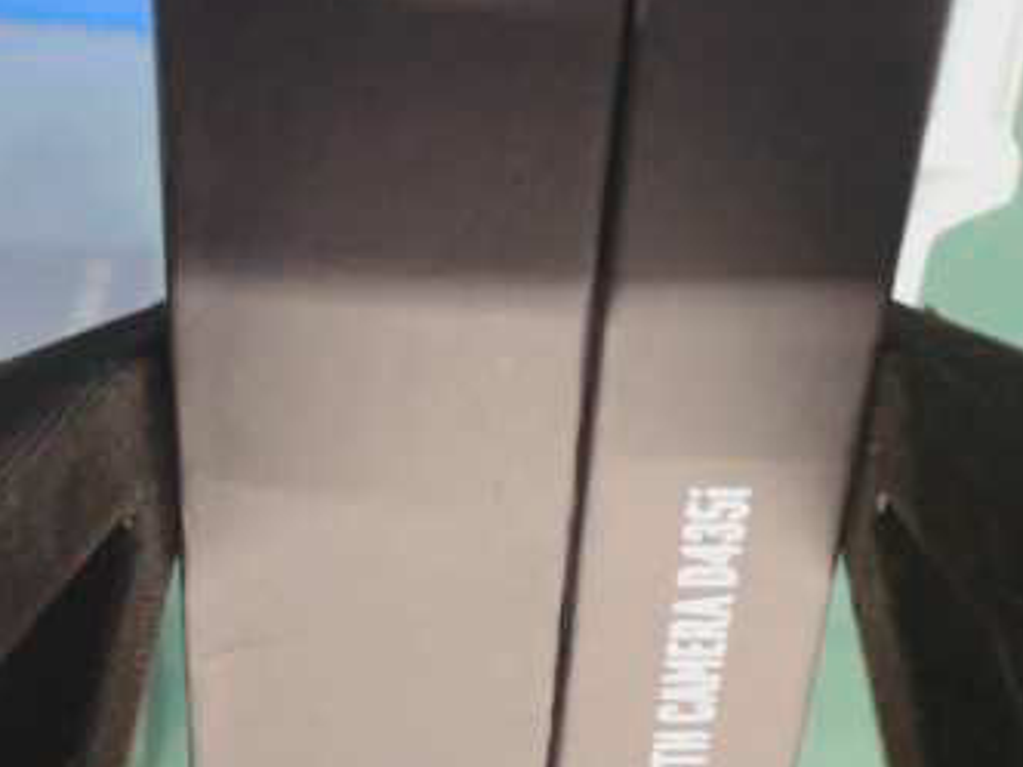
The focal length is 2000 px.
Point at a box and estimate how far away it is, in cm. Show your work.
Location: (562, 291)
Edge pixels: (167, 231), (901, 231)
Span in the image = 901 - 167 = 734 px
Actual span ≈ 4.7 cm
Depth = focal length · actual span / span in the image = 2000 · 4.7 / 734 = 12.8 cm
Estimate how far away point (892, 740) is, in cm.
13.4
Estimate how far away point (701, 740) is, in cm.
16.0
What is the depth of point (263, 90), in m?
0.120
